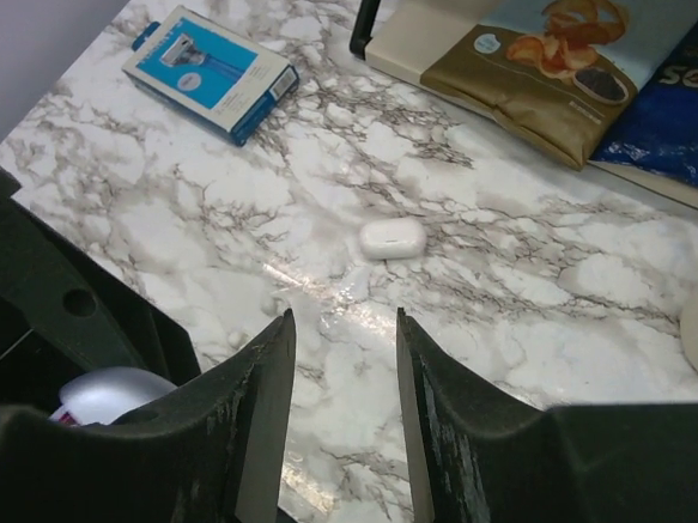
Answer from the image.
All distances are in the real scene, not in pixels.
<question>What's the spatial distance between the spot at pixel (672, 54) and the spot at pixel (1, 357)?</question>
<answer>56.3 centimetres.</answer>
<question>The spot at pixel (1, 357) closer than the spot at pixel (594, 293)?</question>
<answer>Yes.</answer>
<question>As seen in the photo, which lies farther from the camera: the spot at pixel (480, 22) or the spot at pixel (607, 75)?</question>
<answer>The spot at pixel (480, 22).</answer>
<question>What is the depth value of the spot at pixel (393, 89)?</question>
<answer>53.9 centimetres.</answer>
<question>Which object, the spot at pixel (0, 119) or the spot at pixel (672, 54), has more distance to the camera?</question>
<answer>The spot at pixel (0, 119).</answer>
